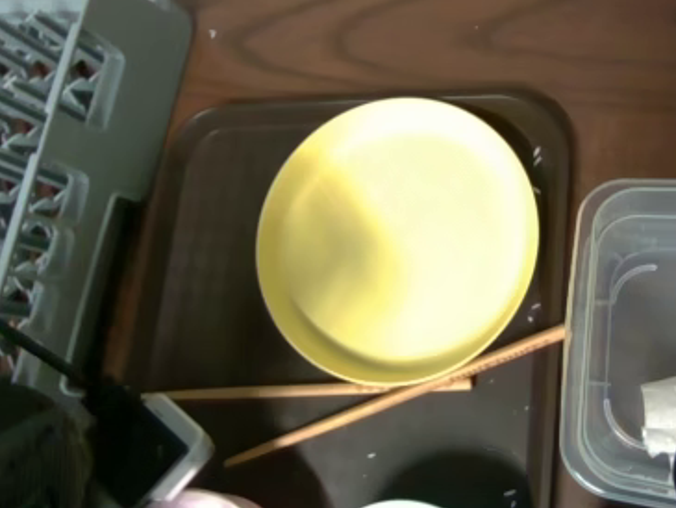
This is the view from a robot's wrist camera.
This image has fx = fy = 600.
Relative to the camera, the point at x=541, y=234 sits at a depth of 35.8 centimeters.
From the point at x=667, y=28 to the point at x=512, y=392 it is 24.2 centimeters.
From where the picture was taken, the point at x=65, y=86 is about 41.3 centimeters away.
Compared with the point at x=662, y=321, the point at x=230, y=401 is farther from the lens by 10.1 centimeters.
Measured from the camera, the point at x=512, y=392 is 34.7 centimeters away.
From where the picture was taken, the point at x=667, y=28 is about 35.5 centimeters away.
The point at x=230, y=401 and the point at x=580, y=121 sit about 29.5 centimeters from each other.
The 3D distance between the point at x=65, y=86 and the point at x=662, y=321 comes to 40.2 centimeters.
